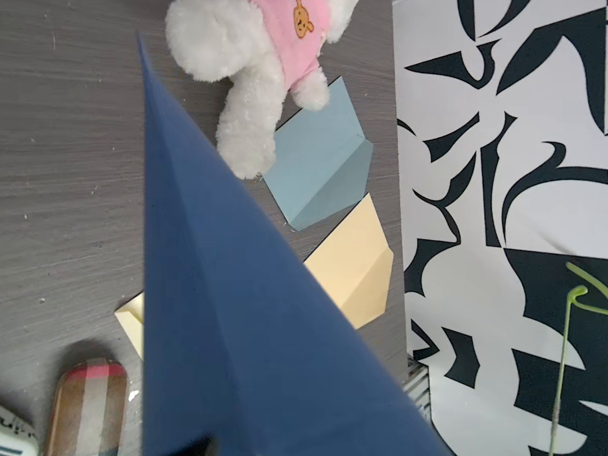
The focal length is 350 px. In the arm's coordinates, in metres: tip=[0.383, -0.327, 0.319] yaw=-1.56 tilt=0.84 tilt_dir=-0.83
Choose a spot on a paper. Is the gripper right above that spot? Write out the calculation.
Paper: at (318, 174)
Spot straight below the gripper: (72, 270)
Gap right in the image ≈ 0.325 m
Gap up in the image ≈ 0.106 m
Image right, in the arm's axes = (cos(yaw), sin(yaw)) = (cos(-1.56), sin(-1.56)) = (0.011, -1.000)
Image up, in the arm's axes = (-sin(yaw), cos(yaw)) = (1.000, 0.011)
Move = gap right × image right + gap up × image up = 0.325 × (0.011, -1.000) + 0.106 × (1.000, 0.011) = (0.110, -0.324) m
Goal = tip + move = (0.383, -0.327) + (0.110, -0.324) = (0.493, -0.651) m
Length of the move = √(0.110² + (-0.324)²) = 0.342 m
Lined up (within 0.02 m)? 0.342 ≥ 0.02, so no
